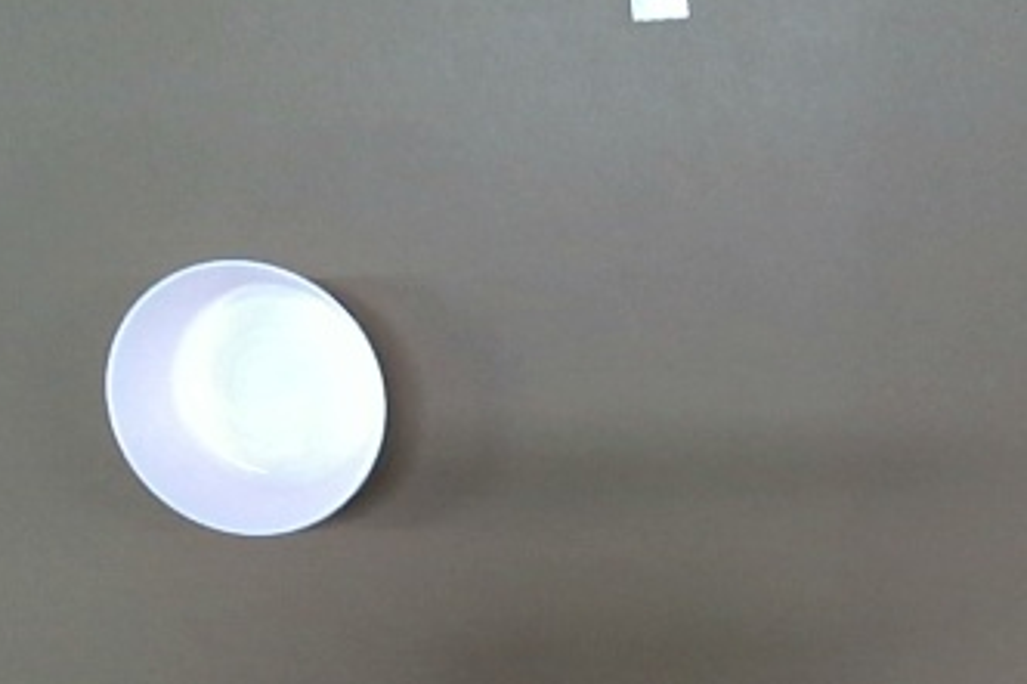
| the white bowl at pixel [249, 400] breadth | 120 mm |
